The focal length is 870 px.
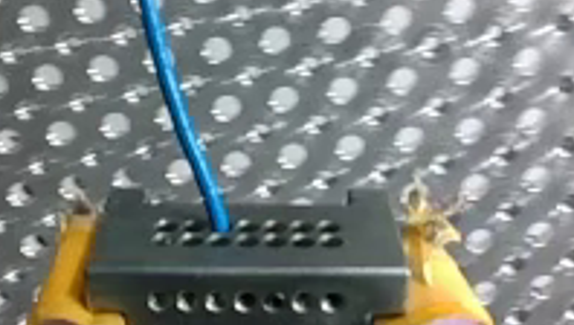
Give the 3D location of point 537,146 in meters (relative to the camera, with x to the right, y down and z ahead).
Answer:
(0.091, -0.006, 0.324)

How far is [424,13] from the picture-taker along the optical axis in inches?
12.36

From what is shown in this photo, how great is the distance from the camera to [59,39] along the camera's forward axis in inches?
12.01

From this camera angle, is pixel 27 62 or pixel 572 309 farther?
pixel 572 309

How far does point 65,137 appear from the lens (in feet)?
1.028

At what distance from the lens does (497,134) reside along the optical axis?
0.323 m

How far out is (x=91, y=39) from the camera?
1.006 feet

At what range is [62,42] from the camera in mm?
305

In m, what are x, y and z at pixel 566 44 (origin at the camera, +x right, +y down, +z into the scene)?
(0.098, -0.041, 0.313)

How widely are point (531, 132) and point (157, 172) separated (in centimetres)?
13.7

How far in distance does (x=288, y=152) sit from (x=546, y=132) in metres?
0.094

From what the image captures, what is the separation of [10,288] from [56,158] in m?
0.056

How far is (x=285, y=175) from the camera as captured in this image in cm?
32.9

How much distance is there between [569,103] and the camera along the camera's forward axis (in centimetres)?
31.9

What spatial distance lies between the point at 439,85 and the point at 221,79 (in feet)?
0.258

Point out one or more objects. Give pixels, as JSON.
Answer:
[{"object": "blue cable", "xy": [160, 42]}, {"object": "connector", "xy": [242, 253]}]
